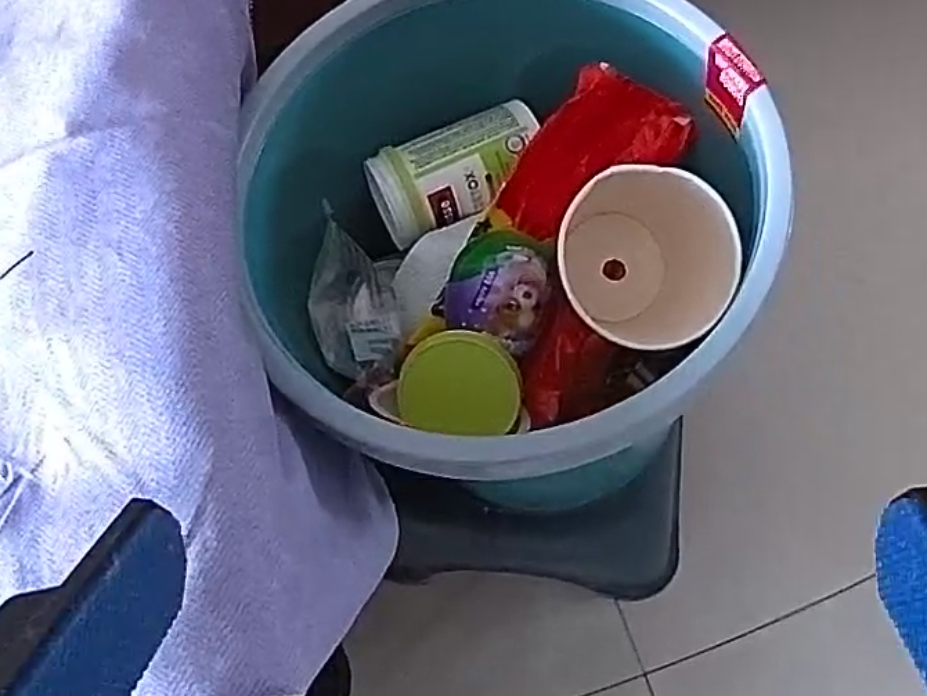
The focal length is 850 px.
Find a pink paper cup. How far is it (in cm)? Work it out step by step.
Location: (648, 253)
Edge pixels: (648, 166), (648, 352)
Span in pixels = 352 - 166 = 186 px
Physical span: about 7.2 cm
Distance = focal length * physical span / span in pixels = 850 * 7.2 / 186 = 32.9 cm
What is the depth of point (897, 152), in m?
0.80
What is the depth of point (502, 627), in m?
0.65
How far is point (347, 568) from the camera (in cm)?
26.5
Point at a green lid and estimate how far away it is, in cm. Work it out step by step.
Location: (457, 383)
Edge pixels: (396, 383), (519, 383)
Span in pixels = 519 - 396 = 123 px
Physical span: about 5.3 cm
Distance = focal length * physical span / span in pixels = 850 * 5.3 / 123 = 36.6 cm
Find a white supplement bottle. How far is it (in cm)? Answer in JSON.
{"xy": [454, 170], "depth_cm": 41.4}
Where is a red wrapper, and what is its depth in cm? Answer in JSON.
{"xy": [608, 137], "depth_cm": 38.8}
